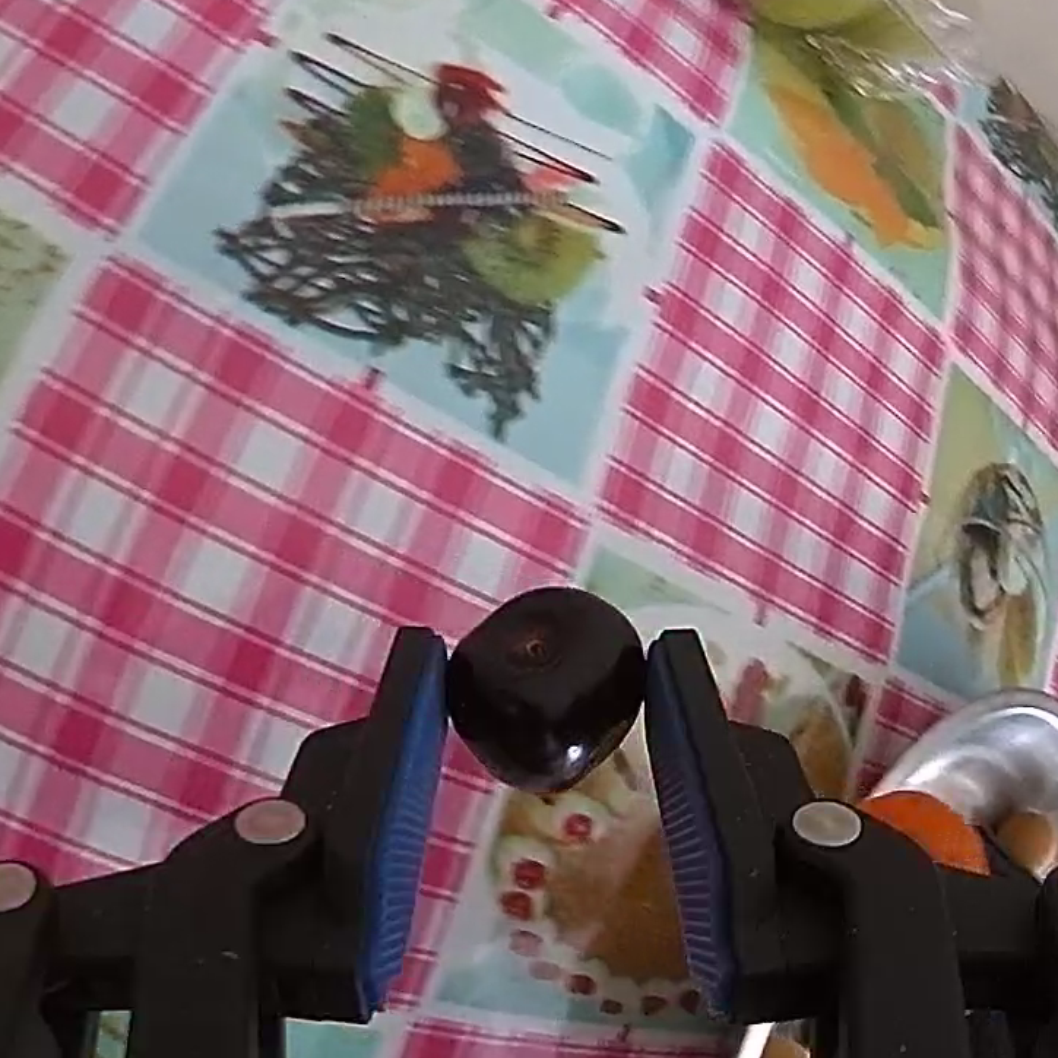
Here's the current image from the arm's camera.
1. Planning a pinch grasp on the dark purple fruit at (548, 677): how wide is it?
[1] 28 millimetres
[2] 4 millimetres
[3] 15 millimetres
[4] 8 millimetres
[1]
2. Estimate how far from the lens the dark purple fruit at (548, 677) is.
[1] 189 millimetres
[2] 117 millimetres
[2]
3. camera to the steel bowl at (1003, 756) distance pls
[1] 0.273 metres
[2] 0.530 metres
[1]
